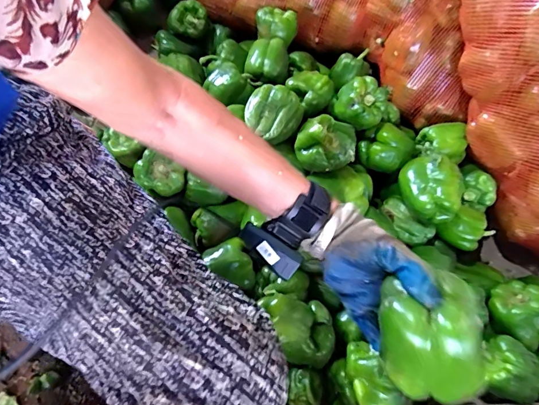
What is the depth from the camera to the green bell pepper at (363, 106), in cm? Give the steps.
Edge pixels: (332, 102), (388, 102)
Real size across the line of sight ≈ 9.5 cm
Apparent size = 388 - 332 = 56 px
Focal length ≈ 390 px
Distance from the camera = focal length × real size / apparent size = 390 × 9.5 / 56 = 66.2 cm
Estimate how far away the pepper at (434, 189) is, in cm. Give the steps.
Edge pixels: (431, 152), (431, 224)
Real size across the line of sight ≈ 11.6 cm
Apparent size = 224 - 152 = 72 px
Distance from the camera = focal length × real size / apparent size = 390 × 11.6 / 72 = 62.8 cm
